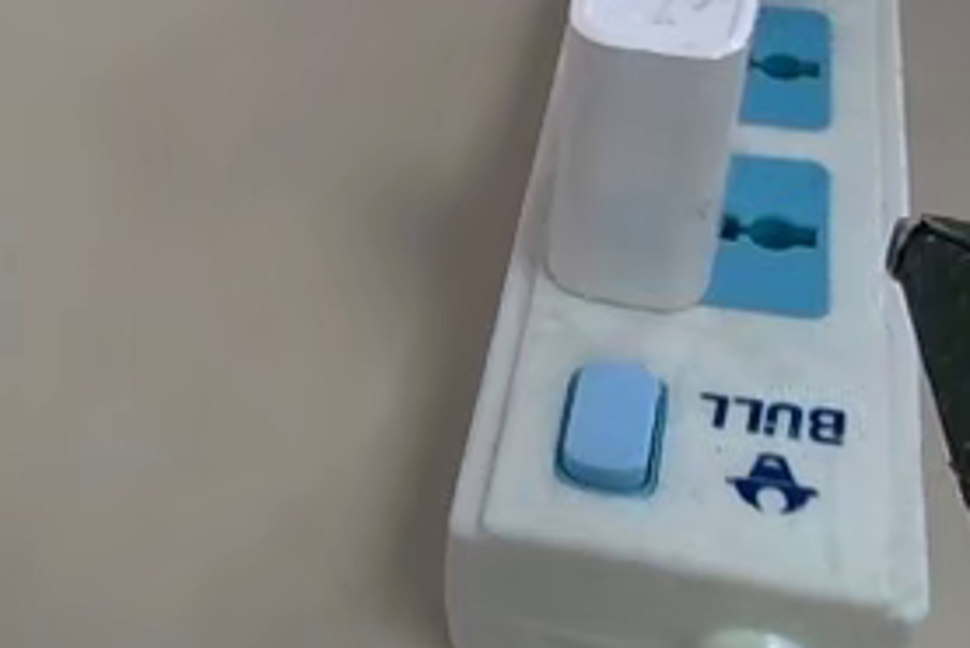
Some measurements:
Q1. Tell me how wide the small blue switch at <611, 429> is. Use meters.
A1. About 0.012 m.

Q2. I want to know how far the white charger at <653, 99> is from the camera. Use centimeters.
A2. About 16.2 cm.

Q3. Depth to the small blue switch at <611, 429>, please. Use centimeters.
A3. About 16.6 cm.

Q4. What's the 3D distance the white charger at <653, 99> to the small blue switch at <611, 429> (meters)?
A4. About 0.040 m.

